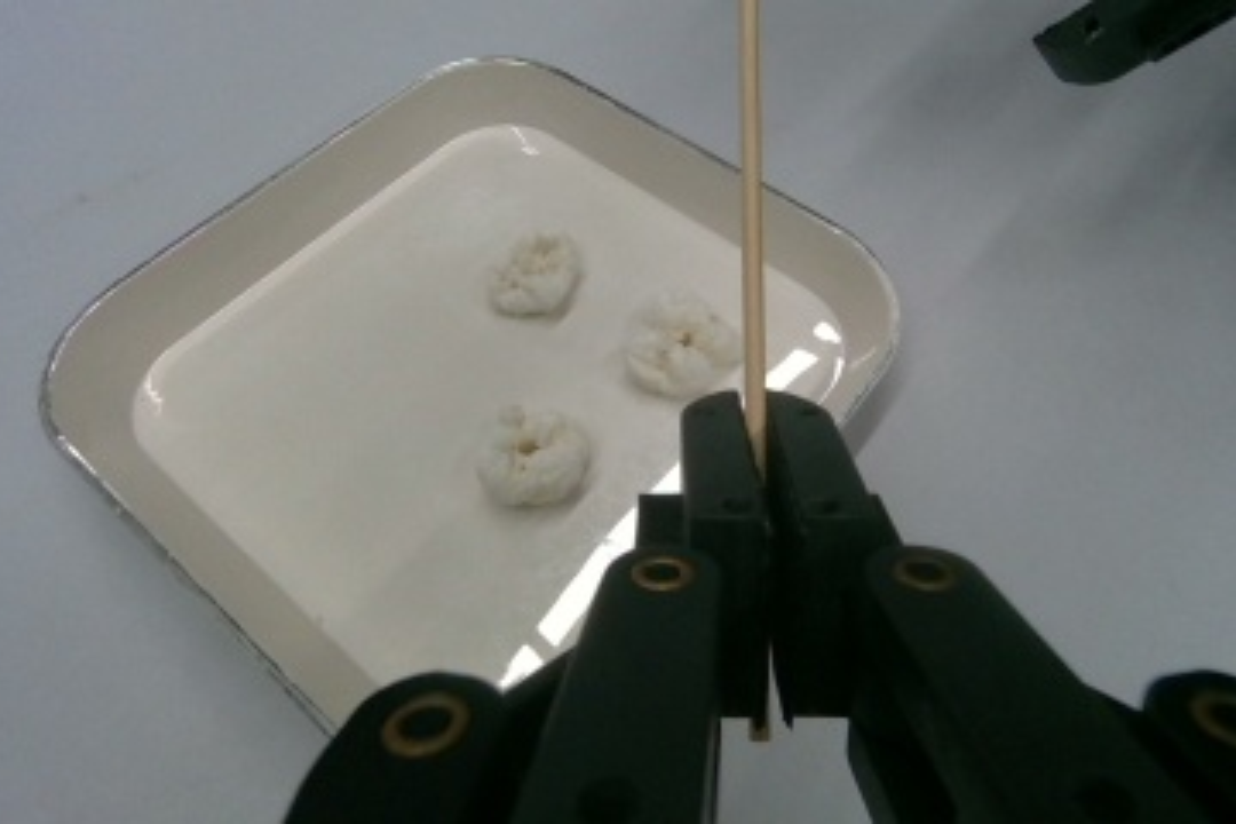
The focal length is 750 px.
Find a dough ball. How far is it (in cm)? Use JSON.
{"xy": [533, 458], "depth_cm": 15.7}
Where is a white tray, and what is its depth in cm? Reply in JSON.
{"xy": [166, 293], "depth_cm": 17.8}
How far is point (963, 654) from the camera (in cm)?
5.8
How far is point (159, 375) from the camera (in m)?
0.179
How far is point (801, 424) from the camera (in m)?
0.093
